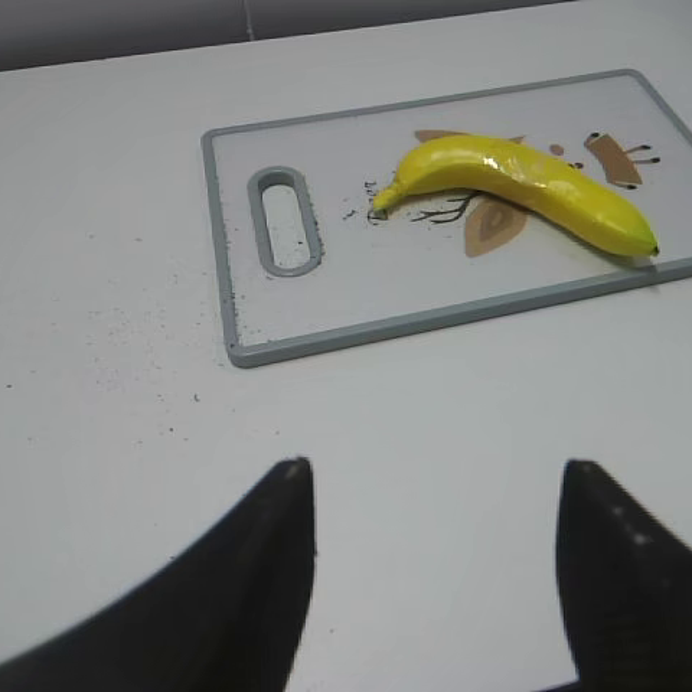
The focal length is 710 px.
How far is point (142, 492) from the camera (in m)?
0.350
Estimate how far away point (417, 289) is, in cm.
42.7
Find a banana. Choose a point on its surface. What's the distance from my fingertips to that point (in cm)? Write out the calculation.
Where the fingertips would meet: at (436, 516), depth ≈ 12.0 cm
Banana: at (503, 169), depth ≈ 45.3 cm
Ahead = object depth − fingertip depth = 45.3 − 12.0 = 33.3 cm
Right of the fingertips ≈ 4.9 cm
Down from the fingertips ≈ -13.3 cm
Distance = √(ahead² + right² + down²) = √(33.3² + 4.9² + (-13.3)²) = 36.2 cm
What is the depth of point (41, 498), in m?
0.348
